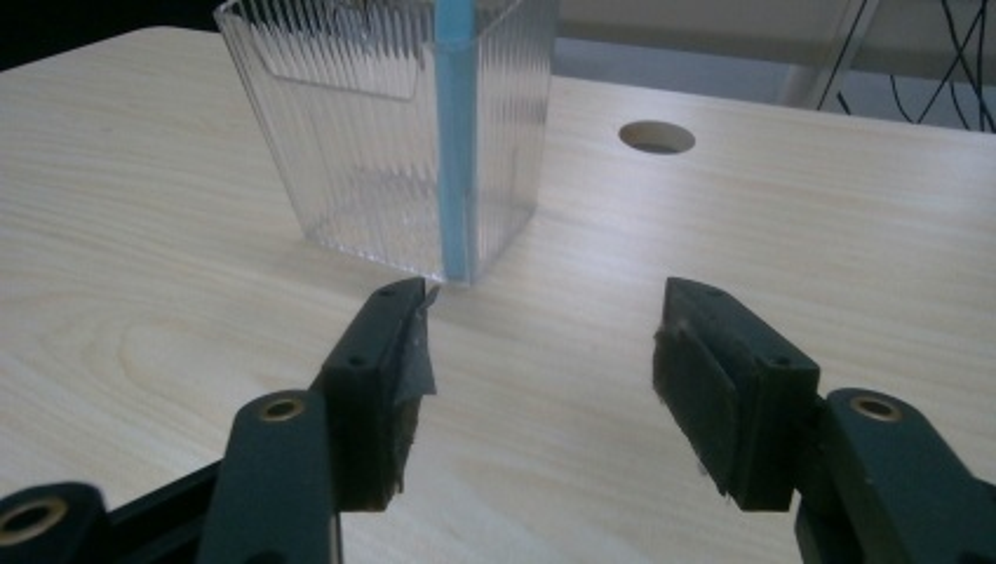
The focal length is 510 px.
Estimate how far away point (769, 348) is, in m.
0.07
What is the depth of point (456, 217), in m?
0.20
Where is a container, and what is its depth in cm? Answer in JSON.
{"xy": [395, 144], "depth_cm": 18.7}
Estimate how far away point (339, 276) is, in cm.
23.7
